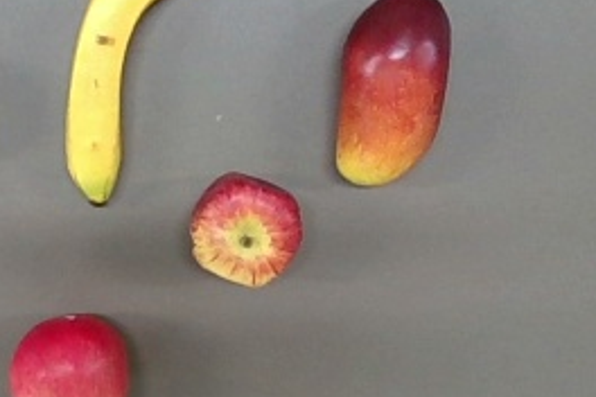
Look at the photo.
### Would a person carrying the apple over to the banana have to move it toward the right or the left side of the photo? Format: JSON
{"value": "left"}

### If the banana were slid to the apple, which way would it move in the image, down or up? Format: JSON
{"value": "down"}

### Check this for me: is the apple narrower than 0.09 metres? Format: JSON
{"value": true}

